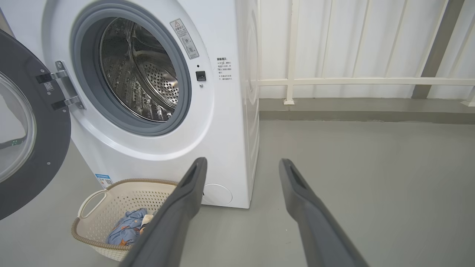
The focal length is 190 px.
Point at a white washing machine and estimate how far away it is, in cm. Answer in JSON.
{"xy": [188, 58], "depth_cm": 40.0}
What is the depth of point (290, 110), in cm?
115.6
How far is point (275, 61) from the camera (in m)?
1.128
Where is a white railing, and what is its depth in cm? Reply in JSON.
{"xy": [373, 81], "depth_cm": 104.3}
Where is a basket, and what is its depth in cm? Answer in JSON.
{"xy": [134, 194], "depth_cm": 62.5}
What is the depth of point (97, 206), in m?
0.542
